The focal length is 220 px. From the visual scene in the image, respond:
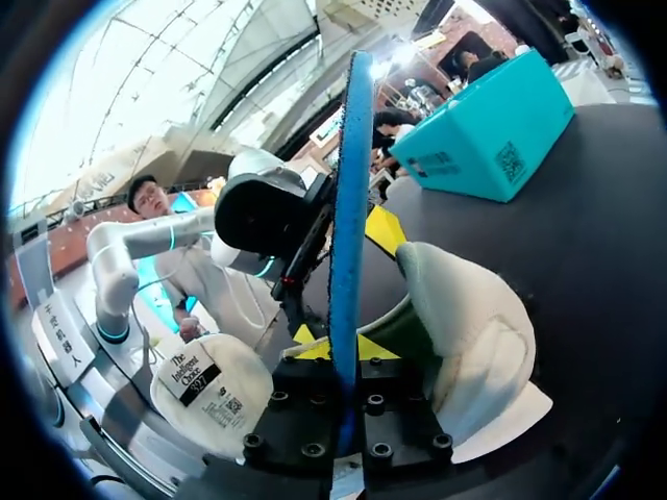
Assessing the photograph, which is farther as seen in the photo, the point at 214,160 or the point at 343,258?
the point at 214,160

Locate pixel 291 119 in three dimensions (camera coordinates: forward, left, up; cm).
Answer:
(587.8, 184.7, 440.0)

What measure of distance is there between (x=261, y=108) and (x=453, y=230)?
22.329ft

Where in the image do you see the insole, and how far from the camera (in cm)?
[348,207], 6.0 cm

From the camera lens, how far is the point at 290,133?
6.362m

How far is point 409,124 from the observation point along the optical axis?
193.0 centimetres

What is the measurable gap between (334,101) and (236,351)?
25.045 ft

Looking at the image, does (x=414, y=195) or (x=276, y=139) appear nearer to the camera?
(x=414, y=195)

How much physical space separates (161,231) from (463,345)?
2.157 ft

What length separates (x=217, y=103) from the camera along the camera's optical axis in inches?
146.79

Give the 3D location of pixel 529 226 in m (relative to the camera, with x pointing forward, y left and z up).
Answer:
(0.171, -0.190, 0.031)

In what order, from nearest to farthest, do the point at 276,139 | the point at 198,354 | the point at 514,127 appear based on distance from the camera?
the point at 198,354 → the point at 514,127 → the point at 276,139

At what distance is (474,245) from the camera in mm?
233

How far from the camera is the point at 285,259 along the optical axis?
0.213 metres

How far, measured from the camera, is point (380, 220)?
0.447 ft

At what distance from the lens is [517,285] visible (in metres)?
0.147

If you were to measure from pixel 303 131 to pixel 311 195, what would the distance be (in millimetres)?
7492

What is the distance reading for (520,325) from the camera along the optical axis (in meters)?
0.068
